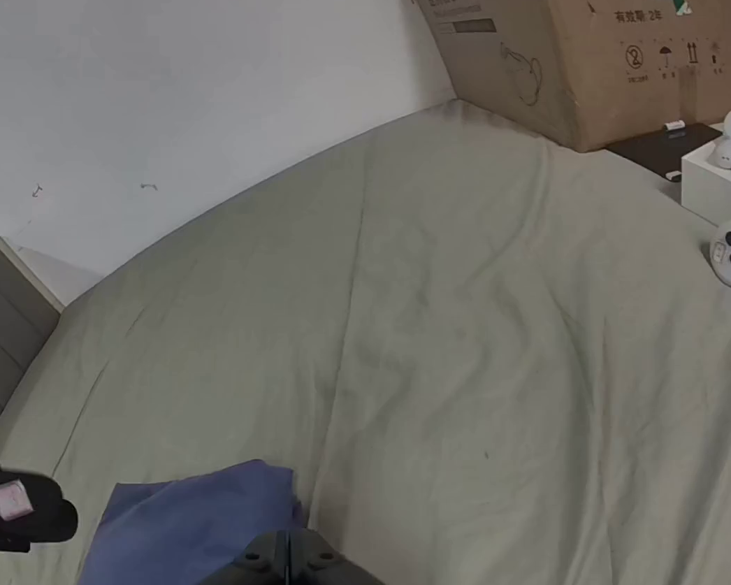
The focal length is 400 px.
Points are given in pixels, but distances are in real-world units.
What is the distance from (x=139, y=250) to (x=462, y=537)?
128.7 cm

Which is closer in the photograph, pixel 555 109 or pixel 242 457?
pixel 242 457

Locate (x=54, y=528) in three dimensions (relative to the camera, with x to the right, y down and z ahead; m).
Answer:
(-0.190, 0.141, 0.160)

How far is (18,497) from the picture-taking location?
0.15 m

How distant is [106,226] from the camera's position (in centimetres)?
110.1

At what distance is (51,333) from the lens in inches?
41.92

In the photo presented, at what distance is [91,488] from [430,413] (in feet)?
1.42

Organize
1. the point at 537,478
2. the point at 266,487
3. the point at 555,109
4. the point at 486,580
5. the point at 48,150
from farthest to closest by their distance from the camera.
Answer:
the point at 48,150, the point at 555,109, the point at 266,487, the point at 537,478, the point at 486,580

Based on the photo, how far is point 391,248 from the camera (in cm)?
54.1

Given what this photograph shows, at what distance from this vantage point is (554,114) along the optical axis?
626mm

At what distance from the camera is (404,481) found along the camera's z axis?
0.28 metres

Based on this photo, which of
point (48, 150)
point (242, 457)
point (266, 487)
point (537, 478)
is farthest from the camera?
point (48, 150)

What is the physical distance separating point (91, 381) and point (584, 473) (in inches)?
29.91

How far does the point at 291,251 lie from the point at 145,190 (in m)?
0.73

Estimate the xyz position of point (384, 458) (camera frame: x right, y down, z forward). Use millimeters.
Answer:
(18, 132, 300)

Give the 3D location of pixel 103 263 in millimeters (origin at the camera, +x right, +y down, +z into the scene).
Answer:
(-883, -137, 1160)

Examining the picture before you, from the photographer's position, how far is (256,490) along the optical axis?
295 mm

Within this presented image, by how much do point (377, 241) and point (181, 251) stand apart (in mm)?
596

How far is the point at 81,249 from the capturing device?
3.668ft

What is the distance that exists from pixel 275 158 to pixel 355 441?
978 mm

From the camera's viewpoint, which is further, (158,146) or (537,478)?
(158,146)

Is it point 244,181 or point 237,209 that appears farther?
point 244,181

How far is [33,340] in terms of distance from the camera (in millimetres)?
974
